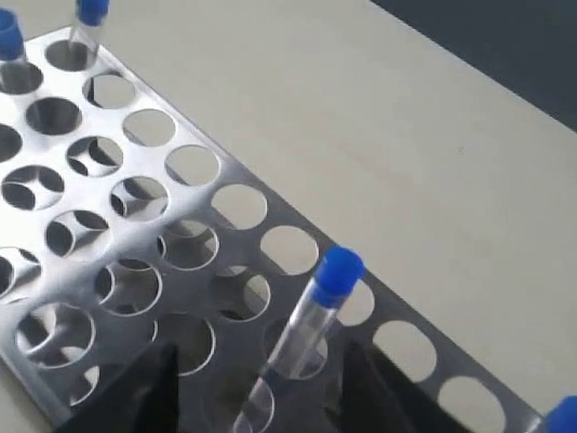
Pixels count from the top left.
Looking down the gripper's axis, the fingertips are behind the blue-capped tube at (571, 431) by 0.8 cm.
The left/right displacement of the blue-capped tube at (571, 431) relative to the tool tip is 7.8 cm to the right.
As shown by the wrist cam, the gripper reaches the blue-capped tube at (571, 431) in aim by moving down.
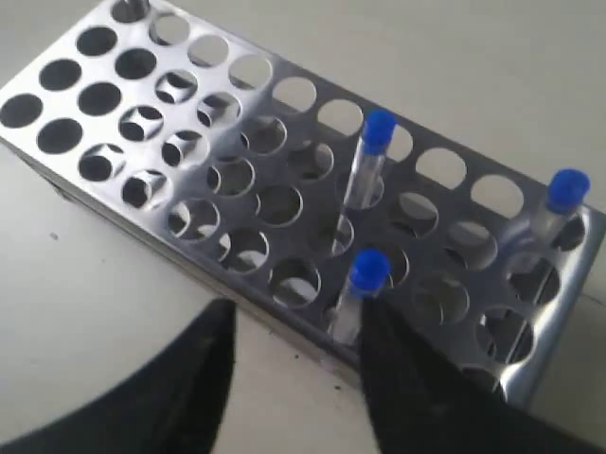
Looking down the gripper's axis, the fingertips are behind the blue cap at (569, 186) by 5.3 cm.
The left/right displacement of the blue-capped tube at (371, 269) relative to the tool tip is 2.4 cm to the right.
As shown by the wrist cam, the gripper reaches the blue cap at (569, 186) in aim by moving up.
